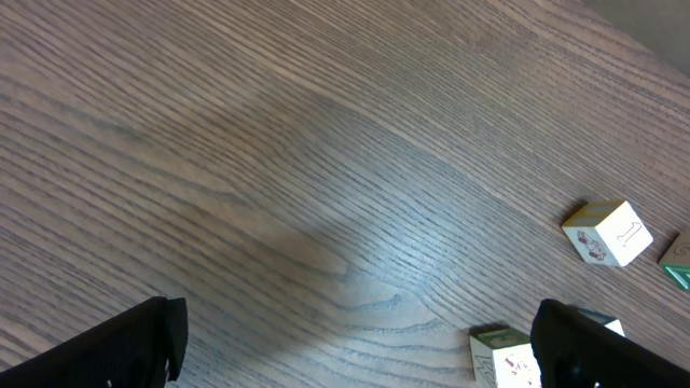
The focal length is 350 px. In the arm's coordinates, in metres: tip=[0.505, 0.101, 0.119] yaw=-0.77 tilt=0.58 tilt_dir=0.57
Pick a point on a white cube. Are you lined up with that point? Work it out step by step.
White cube: at (609, 236)
Spot straight below the gripper: (314, 270)
Error right in the image ≈ 0.178 m
Error up in the image ≈ 0.022 m
Image right, in the arm's axes = (cos(yaw), sin(yaw)) = (cos(-0.77), sin(-0.77)) = (0.718, -0.696)
Image up, in the arm's axes = (-sin(yaw), cos(yaw)) = (0.696, 0.718)
Move = error right × image right + error up × image up = 0.178 × (0.718, -0.696) + 0.022 × (0.696, 0.718) = (0.143, -0.108) m
Target = tip + move = (0.505, 0.101) + (0.143, -0.108) = (0.648, -0.007) m
Distance to move = √(0.143² + (-0.108)²) = 0.179 m
Lined up (within 0.02 m)? 0.179 ≥ 0.02, so no
